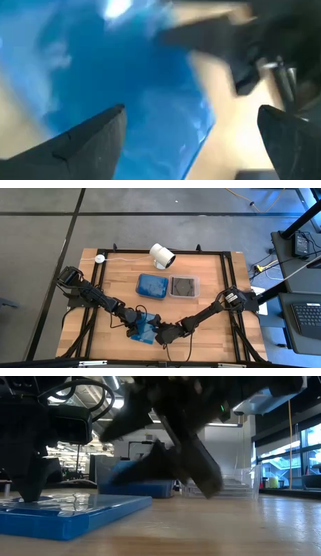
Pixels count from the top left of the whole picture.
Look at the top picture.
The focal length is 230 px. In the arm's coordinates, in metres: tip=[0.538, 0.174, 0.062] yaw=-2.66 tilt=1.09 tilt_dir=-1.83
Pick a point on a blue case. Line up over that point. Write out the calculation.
Blue case: at (120, 76)
Where the gripper would land: (105, 132)
Error right in the picture: about 0.005 m
Error up in the picture: about 0.040 m
Picture right, in the arm's axes = (cos(yaw), sin(yaw)) = (cos(-2.66), sin(-2.66)) = (-0.886, -0.463)
Picture up, in the arm's axes = (-sin(yaw), cos(yaw)) = (0.463, -0.886)
Move = error right * picture right + error up * picture up = 0.005 * (-0.886, -0.463) + 0.040 * (0.463, -0.886) = (0.014, -0.038) m
Target = tip + move = (0.538, 0.174) + (0.014, -0.038) = (0.552, 0.136) m
Distance to move = sqrt(0.014^2 + (-0.038)^2) = 0.040 m
Already lined up (within 0.02 m)? 0.040 >= 0.02, so no
